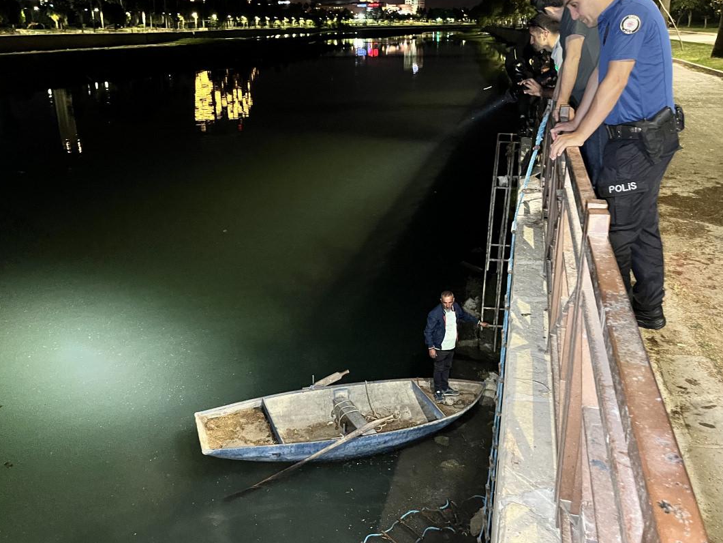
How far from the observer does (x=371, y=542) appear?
7.48 metres

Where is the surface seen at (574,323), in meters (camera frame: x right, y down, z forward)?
(0.99, 0.24, 2.82)

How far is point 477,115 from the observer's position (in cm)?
4274

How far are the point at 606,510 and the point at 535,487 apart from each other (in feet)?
5.23

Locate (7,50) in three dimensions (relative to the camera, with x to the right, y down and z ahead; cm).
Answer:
(-4216, -2627, 6910)

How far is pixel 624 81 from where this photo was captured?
12.3 ft

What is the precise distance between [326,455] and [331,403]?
0.92 metres

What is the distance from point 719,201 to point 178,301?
11224 mm

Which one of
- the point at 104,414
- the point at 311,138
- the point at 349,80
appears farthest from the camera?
the point at 349,80

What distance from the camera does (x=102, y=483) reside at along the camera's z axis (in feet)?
28.2

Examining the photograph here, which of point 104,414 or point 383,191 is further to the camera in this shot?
point 383,191

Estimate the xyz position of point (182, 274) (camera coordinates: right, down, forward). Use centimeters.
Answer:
(-481, 8, 1588)

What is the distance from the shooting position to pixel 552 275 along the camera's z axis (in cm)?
505

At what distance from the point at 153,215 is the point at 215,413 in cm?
1432

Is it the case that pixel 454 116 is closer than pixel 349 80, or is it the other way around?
pixel 454 116

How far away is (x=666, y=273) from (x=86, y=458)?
27.3 feet

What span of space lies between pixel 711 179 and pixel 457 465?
17.9ft

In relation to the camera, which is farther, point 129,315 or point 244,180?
point 244,180

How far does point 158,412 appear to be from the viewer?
32.9 feet

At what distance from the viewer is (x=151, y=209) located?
868 inches

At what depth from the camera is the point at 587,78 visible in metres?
5.42

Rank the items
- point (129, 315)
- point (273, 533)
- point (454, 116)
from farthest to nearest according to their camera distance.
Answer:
point (454, 116) → point (129, 315) → point (273, 533)

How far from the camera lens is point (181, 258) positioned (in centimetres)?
1709
